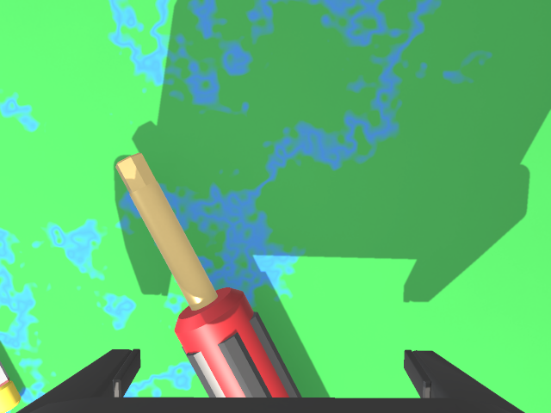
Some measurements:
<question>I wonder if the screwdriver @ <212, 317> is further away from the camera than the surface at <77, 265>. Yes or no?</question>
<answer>no</answer>
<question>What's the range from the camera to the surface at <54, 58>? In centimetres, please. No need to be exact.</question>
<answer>About 15 centimetres.</answer>
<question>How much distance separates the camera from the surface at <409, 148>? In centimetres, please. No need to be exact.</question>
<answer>Roughly 15 centimetres.</answer>
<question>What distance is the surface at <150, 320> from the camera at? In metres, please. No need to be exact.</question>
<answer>Maybe 0.16 metres.</answer>
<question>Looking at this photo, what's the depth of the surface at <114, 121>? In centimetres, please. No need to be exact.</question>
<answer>Around 15 centimetres.</answer>
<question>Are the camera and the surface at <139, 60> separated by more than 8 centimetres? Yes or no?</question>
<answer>yes</answer>
